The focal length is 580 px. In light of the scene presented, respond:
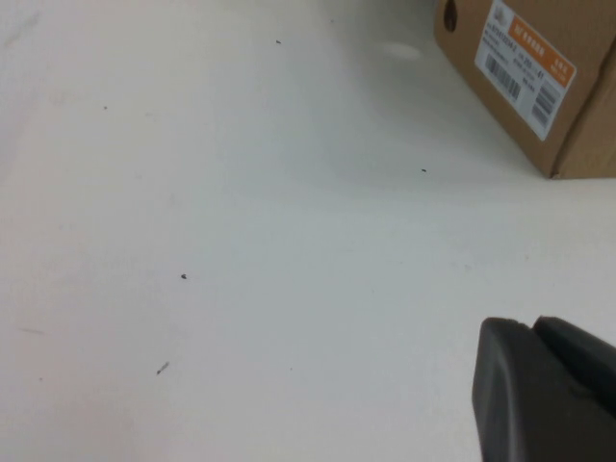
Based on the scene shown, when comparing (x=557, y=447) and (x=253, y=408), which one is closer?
(x=557, y=447)

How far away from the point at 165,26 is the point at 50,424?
0.344 meters

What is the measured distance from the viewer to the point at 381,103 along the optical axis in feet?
1.364

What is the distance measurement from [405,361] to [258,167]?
0.494 feet

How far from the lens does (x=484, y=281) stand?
29.7 cm

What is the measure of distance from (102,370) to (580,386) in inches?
7.82

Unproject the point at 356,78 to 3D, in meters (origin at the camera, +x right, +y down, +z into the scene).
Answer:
(0.039, -0.124, 0.439)

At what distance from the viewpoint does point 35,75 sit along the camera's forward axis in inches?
15.52

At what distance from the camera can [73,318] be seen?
255mm

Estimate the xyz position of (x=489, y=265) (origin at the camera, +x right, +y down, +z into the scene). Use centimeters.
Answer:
(9.7, 1.1, 30.6)

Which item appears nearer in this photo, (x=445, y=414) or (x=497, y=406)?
(x=497, y=406)

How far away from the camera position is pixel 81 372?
0.776 feet

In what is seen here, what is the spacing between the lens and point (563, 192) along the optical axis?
36.0 centimetres

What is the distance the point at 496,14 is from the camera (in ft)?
1.325

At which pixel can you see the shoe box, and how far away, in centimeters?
(539, 78), 36.2 centimeters

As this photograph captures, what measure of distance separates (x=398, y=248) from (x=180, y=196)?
0.122 metres

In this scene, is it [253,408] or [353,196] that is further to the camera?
[353,196]

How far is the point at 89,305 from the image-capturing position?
261 millimetres
